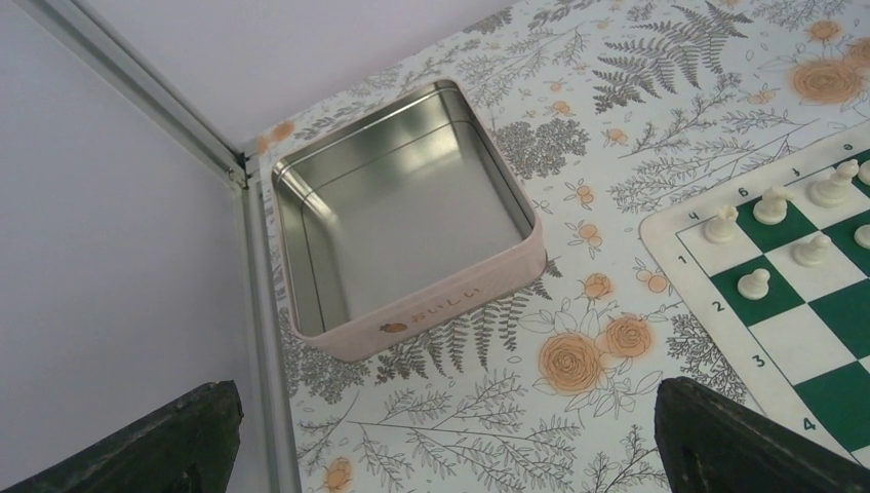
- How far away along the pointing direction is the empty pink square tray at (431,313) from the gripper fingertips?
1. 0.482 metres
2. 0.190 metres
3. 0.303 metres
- 2. 0.190 metres
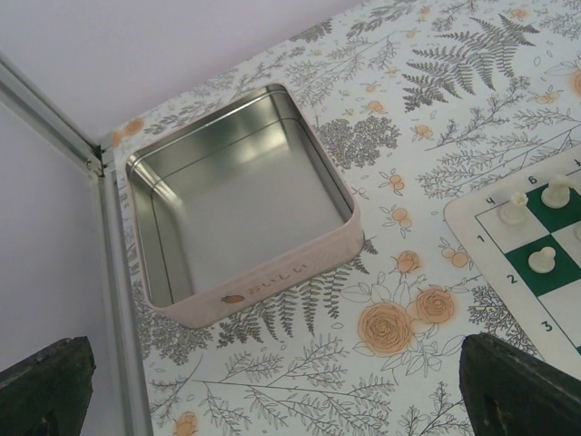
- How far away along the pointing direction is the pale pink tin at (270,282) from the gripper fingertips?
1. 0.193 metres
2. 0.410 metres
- 1. 0.193 metres
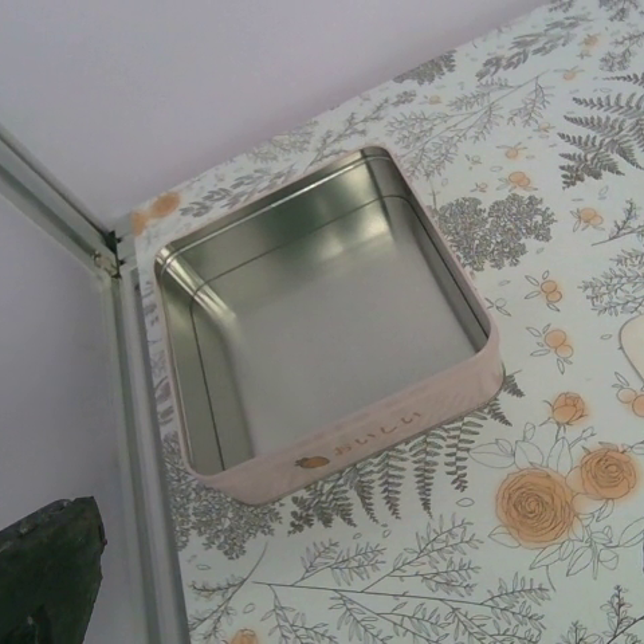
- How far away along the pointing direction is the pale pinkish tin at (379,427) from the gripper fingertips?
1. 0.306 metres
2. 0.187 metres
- 2. 0.187 metres
